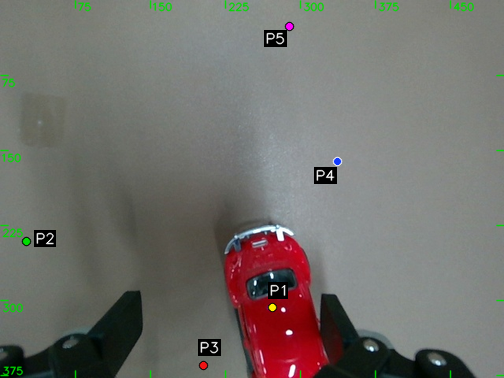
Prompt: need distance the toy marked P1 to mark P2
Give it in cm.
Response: About 13.7 cm

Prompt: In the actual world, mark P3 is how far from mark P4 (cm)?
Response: About 14.4 cm

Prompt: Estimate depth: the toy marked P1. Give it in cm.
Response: About 14.6 cm

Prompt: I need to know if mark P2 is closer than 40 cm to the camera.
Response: Yes

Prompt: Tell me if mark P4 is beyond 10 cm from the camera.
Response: Yes

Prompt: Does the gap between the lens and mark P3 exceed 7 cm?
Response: Yes

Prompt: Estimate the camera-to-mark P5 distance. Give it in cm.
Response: About 17.7 cm

